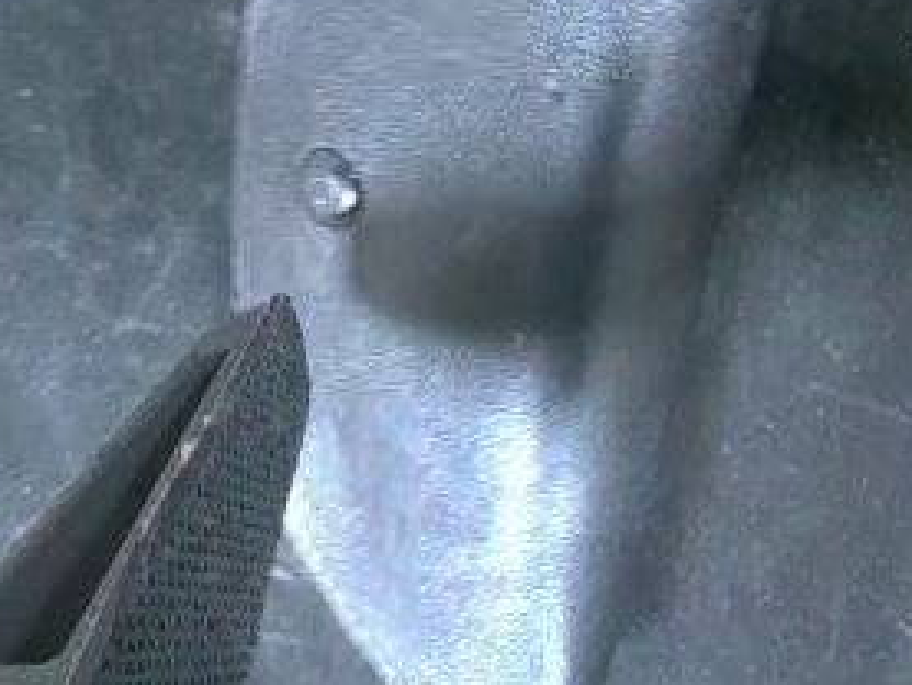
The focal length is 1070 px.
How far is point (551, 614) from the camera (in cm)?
14.8
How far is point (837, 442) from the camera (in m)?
0.177
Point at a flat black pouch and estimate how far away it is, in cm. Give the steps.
Position in the image: (469, 426)
Edges: (231, 222), (692, 280)
Size in pixels = sqrt((692 - 231)^2 + (280 - 222)^2) = 465 px
Actual size ≈ 6.3 cm
Depth = focal length * actual size / size in pixels = 1070 * 6.3 / 465 = 14.5 cm
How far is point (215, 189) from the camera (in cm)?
16.6
